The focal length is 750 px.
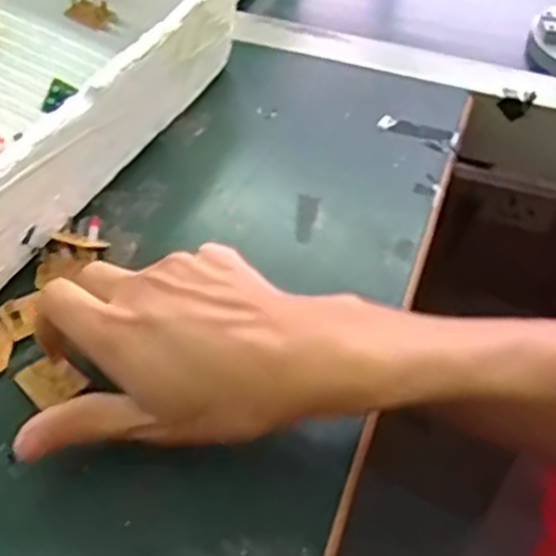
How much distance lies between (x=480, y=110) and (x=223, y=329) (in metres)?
0.319

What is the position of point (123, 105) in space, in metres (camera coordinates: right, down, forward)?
(-0.086, -0.096, 0.422)

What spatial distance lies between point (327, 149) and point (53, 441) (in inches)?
10.32

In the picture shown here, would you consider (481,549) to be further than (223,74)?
Yes

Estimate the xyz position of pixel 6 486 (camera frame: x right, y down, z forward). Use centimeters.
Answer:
(-11.9, 9.1, 33.8)

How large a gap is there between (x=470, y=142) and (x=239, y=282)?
0.298 meters

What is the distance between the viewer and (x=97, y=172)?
0.438 metres

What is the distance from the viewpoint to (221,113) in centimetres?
51.2

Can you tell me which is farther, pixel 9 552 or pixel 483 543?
pixel 483 543

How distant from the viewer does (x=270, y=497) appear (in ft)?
1.116

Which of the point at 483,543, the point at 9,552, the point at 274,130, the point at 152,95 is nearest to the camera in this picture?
the point at 9,552

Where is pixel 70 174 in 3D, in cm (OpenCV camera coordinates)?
(-11.2, -5.6, 41.2)

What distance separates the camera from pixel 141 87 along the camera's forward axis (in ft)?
1.431

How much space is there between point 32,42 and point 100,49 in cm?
4.5

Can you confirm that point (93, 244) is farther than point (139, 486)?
Yes

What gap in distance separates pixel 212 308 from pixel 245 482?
0.280ft

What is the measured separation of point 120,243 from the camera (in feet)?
1.419

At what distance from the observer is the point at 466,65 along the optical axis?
0.557 metres

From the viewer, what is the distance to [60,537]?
0.325 m

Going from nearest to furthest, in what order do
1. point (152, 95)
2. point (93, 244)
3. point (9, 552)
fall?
point (9, 552), point (93, 244), point (152, 95)

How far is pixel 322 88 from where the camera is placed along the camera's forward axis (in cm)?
52.7

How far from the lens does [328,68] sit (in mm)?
540
